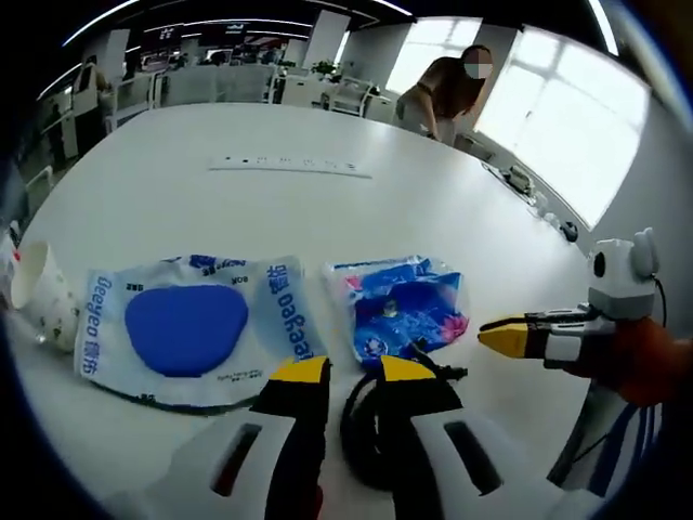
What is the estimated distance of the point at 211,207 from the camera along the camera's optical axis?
23.3 cm

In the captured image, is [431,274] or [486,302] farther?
[486,302]

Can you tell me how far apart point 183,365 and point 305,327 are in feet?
0.306

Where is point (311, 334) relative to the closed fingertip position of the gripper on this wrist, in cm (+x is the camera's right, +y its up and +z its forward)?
(-2.5, 0.1, 1.9)

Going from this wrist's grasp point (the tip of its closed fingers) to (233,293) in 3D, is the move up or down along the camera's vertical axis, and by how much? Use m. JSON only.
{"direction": "up", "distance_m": 0.023}

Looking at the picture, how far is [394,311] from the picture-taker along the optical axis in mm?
199

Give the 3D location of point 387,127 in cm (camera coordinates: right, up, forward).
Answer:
(15.1, 57.9, 88.4)

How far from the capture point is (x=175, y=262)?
156 mm

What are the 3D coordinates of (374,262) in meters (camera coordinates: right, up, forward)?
(0.023, -0.004, 0.247)

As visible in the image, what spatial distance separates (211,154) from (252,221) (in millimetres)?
217

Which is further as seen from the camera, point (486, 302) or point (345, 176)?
point (345, 176)

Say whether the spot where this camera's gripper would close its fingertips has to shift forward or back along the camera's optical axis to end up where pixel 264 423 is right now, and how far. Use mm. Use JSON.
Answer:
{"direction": "back", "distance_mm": 63}

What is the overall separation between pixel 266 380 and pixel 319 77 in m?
3.651

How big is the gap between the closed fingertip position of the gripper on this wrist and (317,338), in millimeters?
27

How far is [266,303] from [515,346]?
0.660ft

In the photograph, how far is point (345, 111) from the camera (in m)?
2.688

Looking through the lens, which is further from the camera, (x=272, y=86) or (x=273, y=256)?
(x=272, y=86)

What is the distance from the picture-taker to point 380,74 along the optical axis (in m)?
3.265

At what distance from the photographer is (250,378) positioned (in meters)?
0.124

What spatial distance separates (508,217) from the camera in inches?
22.43

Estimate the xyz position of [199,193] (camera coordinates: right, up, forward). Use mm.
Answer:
(-201, 86, 243)

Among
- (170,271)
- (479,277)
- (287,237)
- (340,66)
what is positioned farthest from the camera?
(340,66)

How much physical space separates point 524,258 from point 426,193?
27.6cm

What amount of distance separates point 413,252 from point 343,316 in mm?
139

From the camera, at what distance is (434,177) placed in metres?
0.547

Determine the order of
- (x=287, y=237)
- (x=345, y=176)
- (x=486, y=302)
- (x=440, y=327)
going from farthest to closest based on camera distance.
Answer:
1. (x=345, y=176)
2. (x=486, y=302)
3. (x=287, y=237)
4. (x=440, y=327)

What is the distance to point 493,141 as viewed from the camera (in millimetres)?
1970
